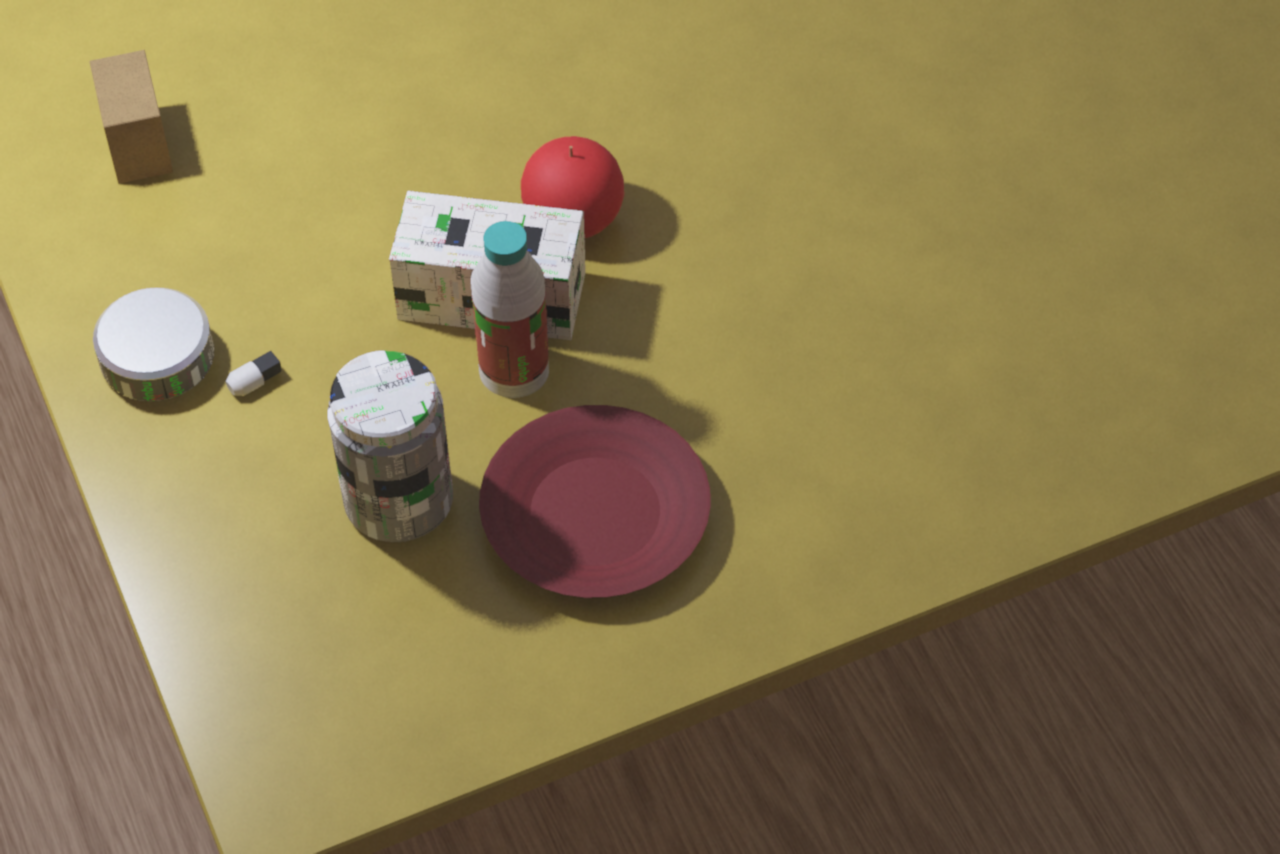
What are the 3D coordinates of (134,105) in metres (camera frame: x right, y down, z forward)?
(-0.388, -0.247, 1.970)

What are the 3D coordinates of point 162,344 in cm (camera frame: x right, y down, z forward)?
(-34.9, -6.0, 187.7)

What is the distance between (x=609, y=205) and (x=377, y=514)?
0.318m

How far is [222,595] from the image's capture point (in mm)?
1793

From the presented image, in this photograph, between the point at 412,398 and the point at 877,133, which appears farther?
the point at 877,133

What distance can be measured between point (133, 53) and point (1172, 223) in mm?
818

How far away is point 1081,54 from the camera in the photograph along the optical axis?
2.089 m

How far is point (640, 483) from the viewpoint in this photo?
6.043 ft

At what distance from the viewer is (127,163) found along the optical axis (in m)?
1.996

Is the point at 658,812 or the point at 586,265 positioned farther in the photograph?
the point at 658,812

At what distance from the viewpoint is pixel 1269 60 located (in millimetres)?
2085

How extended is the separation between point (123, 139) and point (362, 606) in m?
0.443

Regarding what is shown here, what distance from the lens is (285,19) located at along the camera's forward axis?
211.5 cm

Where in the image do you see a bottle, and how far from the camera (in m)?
(510, 313), 1.809 m

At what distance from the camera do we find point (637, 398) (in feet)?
6.202

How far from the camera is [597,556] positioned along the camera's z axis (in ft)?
5.926

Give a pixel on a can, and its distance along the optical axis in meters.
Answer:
(153,344), 1.877 meters

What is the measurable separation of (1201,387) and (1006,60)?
35.0 cm

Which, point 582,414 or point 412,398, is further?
point 582,414
